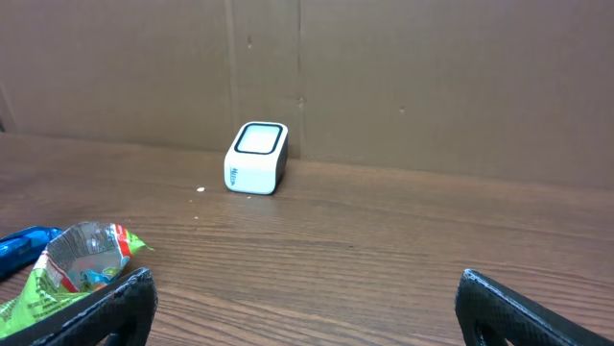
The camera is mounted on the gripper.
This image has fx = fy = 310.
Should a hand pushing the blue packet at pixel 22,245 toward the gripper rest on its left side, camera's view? yes
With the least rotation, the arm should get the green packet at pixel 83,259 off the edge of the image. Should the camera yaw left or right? right
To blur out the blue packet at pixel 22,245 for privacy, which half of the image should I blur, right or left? left
